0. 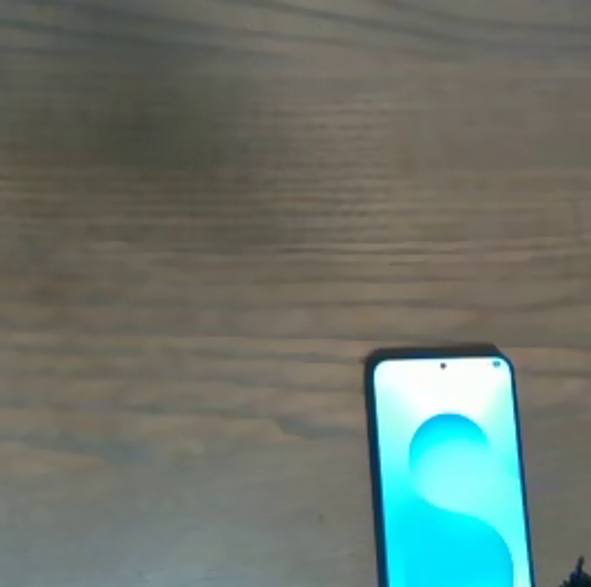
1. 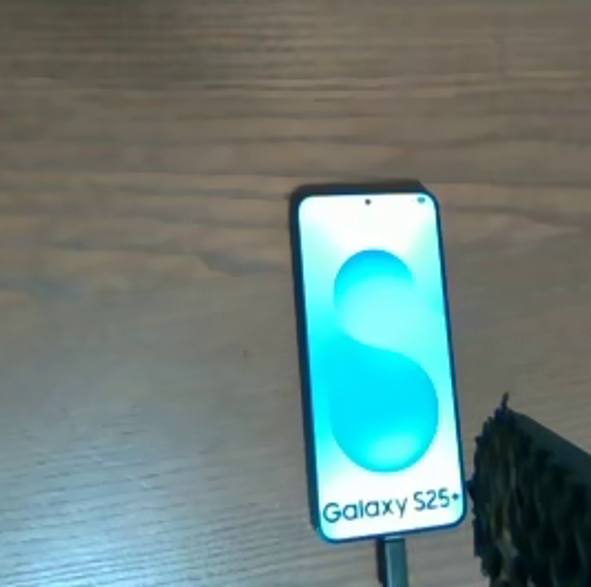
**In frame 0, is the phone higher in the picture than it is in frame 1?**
no

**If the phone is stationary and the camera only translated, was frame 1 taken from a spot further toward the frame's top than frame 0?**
no

